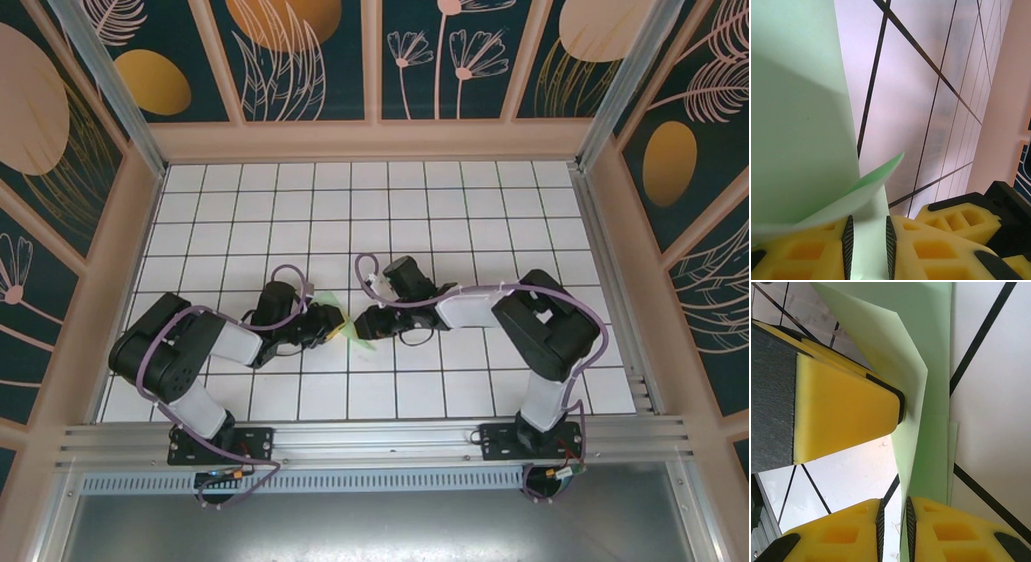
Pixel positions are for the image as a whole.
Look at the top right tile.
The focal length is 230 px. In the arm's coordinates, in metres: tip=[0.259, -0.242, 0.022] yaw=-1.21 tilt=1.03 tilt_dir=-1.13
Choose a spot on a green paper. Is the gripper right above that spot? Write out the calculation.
Green paper: pixel (768, 116)
Where the gripper would land: (852, 218)
Offset right in the image ~ -0.026 m
Offset up in the image ~ 0.050 m
Image right, in the arm's axes = (cos(yaw), sin(yaw)) = (cos(-1.21), sin(-1.21)) = (0.353, -0.936)
Image up, in the arm's axes = (-sin(yaw), cos(yaw)) = (0.936, 0.353)
Move = offset right * image right + offset up * image up = -0.026 * (0.353, -0.936) + 0.050 * (0.936, 0.353) = (0.038, 0.042) m
Goal = tip + move = (0.259, -0.242) + (0.038, 0.042) = (0.297, -0.200) m
Length of the move = sqrt(0.038**2 + 0.042**2) = 0.057 m
Lined up (within 0.02 m)? 0.057 >= 0.02, so no
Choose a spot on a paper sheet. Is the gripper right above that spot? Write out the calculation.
Paper sheet: pixel (757, 116)
Where the gripper would land: (852, 218)
Offset right in the image ~ -0.030 m
Offset up in the image ~ 0.052 m
Image right, in the arm's axes = (cos(yaw), sin(yaw)) = (cos(-1.21), sin(-1.21)) = (0.353, -0.936)
Image up, in the arm's axes = (-sin(yaw), cos(yaw)) = (0.936, 0.353)
Move = offset right * image right + offset up * image up = -0.030 * (0.353, -0.936) + 0.052 * (0.936, 0.353) = (0.038, 0.046) m
Goal = tip + move = (0.259, -0.242) + (0.038, 0.046) = (0.297, -0.196) m
Length of the move = sqrt(0.038**2 + 0.046**2) = 0.060 m
Lined up (within 0.02 m)? 0.060 >= 0.02, so no
